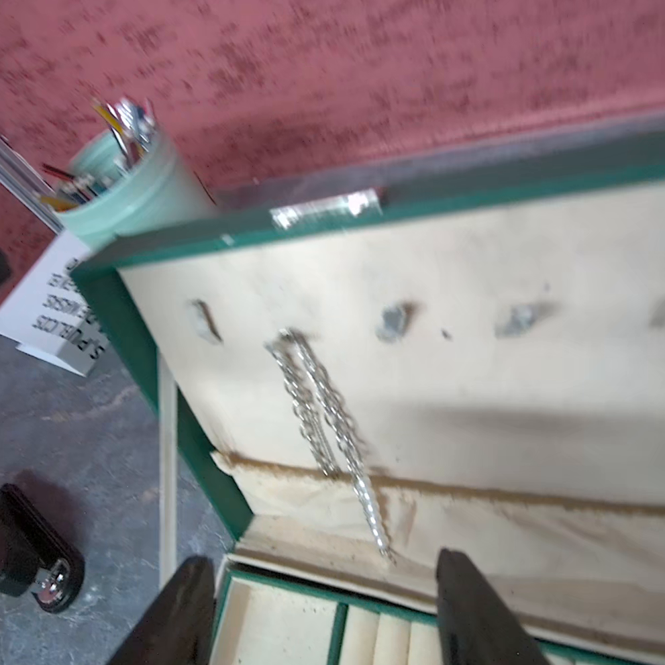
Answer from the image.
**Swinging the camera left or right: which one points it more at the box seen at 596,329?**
Right.

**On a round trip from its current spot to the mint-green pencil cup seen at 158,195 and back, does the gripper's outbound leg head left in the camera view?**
Yes.

